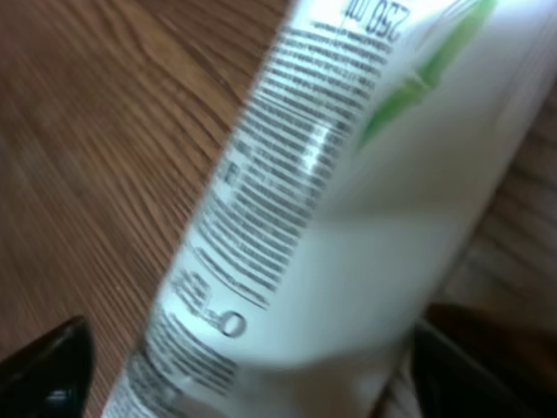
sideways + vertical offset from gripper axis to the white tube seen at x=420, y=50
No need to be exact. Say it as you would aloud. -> right twenty-eight millimetres and up sixty-four millimetres
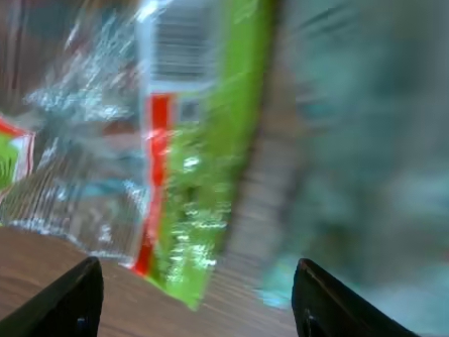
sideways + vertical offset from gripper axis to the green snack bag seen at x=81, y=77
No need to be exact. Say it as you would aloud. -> left forty millimetres and up forty-nine millimetres
